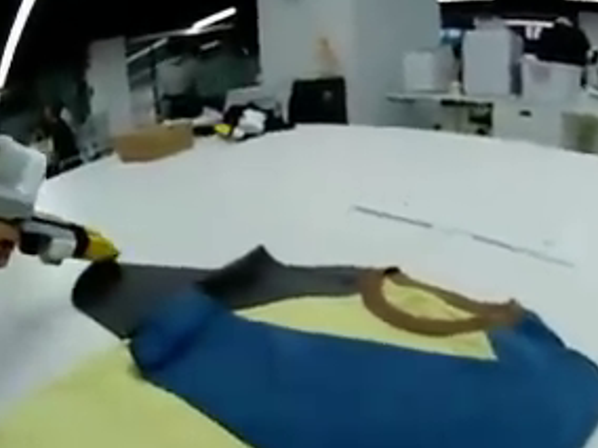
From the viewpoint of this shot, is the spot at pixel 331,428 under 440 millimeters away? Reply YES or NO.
YES
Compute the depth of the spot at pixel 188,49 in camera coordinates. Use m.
5.191 meters
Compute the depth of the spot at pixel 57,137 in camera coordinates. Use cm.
452.7 centimeters
